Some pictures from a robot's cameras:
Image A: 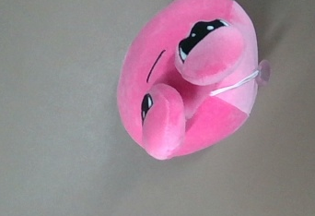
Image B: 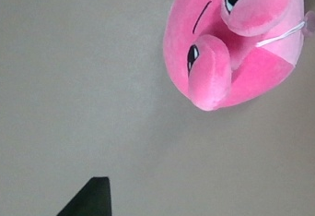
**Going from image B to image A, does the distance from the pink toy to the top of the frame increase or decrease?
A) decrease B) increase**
B

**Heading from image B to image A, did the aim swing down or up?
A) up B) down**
A

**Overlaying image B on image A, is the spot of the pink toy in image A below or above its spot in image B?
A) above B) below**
B

